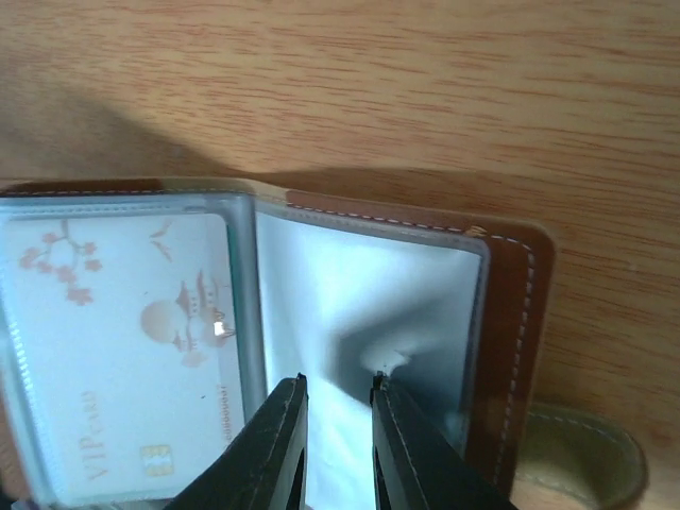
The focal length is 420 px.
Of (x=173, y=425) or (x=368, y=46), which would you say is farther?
(x=173, y=425)

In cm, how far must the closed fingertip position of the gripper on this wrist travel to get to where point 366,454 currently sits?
1.9

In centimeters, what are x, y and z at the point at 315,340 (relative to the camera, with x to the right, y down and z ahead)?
(-0.5, 2.2, 10.4)

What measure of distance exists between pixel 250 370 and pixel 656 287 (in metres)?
0.10

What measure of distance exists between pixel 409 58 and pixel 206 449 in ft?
0.38

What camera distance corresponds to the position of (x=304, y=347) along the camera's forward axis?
107 millimetres

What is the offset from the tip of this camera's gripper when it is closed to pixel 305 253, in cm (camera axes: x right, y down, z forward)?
(-0.8, -3.4, 0.3)

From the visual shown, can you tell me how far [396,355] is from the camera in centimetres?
9.0

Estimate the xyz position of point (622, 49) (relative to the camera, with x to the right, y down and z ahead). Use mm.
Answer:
(48, -34, 69)

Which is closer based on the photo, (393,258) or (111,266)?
(393,258)

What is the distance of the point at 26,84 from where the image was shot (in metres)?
0.15

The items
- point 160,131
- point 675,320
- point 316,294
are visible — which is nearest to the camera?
point 675,320

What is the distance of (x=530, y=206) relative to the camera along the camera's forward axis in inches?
3.24

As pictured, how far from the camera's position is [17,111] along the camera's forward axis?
15.4cm

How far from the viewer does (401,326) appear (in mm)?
87

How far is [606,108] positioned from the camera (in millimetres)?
72

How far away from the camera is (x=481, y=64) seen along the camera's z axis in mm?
80

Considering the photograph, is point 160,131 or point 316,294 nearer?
point 316,294

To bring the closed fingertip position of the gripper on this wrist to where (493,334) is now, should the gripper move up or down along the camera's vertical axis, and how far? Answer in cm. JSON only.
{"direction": "up", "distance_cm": 1.8}

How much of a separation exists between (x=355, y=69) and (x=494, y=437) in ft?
0.27

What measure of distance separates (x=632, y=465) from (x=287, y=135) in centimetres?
10.6

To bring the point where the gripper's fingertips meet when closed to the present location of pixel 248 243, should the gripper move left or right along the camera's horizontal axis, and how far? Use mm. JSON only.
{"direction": "left", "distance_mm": 23}

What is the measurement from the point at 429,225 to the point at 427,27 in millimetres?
40

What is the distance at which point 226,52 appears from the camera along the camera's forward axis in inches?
4.14

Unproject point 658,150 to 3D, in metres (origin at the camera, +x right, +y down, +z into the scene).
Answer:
(0.055, -0.017, 0.071)

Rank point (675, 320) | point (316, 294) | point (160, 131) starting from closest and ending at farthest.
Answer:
point (675, 320)
point (316, 294)
point (160, 131)

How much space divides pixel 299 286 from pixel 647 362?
74 mm
